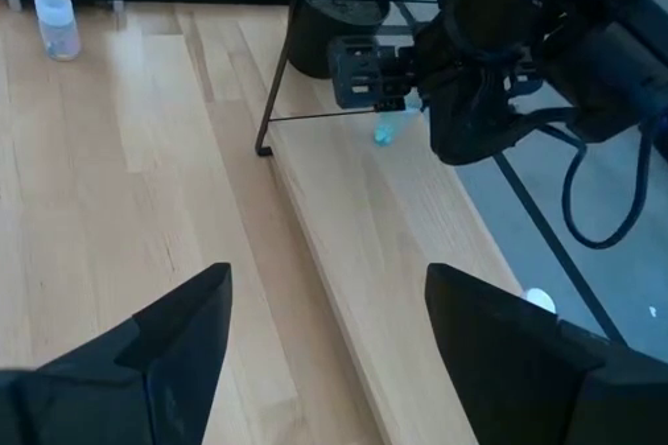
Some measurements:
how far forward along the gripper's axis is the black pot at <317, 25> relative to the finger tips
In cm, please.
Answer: 41.8 centimeters.
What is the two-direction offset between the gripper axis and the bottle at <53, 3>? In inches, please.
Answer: 9.3 inches to the left, then 4.0 inches up.
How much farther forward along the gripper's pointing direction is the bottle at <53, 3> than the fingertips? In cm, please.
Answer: 35.7 centimeters.
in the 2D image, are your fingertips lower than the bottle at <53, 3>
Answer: Yes.
